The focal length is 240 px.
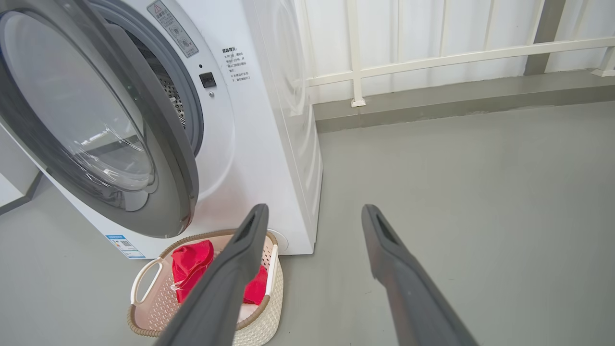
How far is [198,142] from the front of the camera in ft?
1.513

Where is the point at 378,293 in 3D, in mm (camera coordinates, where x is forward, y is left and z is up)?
(508, -156, -266)

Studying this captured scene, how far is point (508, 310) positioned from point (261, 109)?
0.588m

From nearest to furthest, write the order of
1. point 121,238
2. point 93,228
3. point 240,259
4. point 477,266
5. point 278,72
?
point 240,259
point 278,72
point 477,266
point 121,238
point 93,228

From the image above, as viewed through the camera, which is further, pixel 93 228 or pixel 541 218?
pixel 93 228

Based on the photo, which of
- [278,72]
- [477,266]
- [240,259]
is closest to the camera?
[240,259]

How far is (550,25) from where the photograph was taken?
101.1cm

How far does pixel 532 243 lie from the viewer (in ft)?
1.709

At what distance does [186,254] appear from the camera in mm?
509

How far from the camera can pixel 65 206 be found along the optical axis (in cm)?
115.9

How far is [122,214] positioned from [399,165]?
0.839m

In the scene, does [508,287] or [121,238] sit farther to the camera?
[121,238]

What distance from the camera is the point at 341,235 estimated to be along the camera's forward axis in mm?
663

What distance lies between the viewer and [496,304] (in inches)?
17.35

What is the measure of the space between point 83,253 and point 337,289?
945 millimetres

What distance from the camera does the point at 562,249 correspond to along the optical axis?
0.492 metres

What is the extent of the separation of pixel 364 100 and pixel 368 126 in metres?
0.194

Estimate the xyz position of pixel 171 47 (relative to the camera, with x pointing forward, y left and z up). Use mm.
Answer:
(367, 216, 198)

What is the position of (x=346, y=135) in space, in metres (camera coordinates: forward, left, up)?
(1.166, -0.193, 0.179)

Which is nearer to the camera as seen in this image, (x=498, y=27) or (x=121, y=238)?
(x=121, y=238)

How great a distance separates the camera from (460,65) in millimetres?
1216

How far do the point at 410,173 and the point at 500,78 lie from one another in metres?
0.904

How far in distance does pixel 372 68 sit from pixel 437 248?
0.906m
